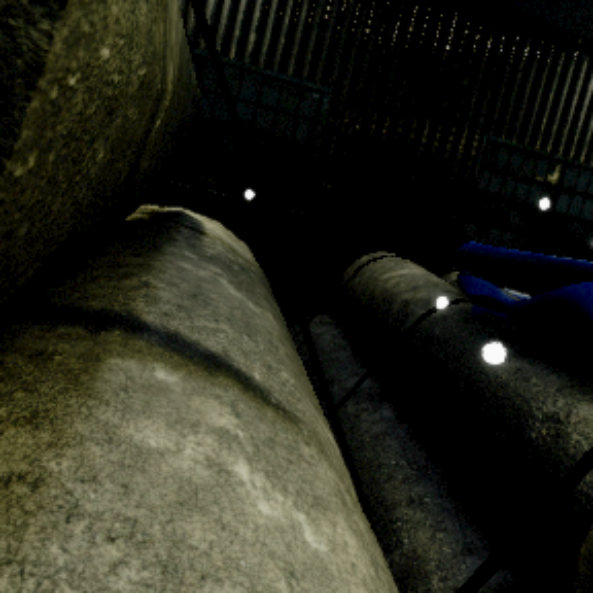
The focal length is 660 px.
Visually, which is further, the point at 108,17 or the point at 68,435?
the point at 68,435

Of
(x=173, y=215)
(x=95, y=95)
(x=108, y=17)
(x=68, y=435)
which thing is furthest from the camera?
(x=173, y=215)

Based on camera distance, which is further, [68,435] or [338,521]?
[338,521]

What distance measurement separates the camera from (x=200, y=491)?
4.26 ft

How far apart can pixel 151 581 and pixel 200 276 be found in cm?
241

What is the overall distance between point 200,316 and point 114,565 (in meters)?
1.62

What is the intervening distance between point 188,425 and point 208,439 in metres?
0.07

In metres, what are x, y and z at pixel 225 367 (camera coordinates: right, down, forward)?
(-0.21, 0.22, 2.09)

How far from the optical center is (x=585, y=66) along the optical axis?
25.9 ft

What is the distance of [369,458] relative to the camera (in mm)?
4418

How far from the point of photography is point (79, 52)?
81 centimetres

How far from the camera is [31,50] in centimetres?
69

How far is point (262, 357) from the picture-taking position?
8.42 feet

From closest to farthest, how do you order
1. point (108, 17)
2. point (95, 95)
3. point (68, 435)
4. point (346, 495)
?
point (108, 17), point (95, 95), point (68, 435), point (346, 495)

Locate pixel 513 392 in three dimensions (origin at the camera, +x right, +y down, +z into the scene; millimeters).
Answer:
(1231, 539, 3606)

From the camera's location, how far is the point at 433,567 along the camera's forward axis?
322cm

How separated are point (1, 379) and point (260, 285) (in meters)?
2.88

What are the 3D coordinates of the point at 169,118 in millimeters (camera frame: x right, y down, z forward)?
(-459, -667, 2510)

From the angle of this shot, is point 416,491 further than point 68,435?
Yes

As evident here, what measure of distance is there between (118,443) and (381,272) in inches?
224

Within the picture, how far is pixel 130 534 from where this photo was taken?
42.9 inches

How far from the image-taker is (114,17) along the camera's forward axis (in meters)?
0.93

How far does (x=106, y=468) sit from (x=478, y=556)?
2519mm
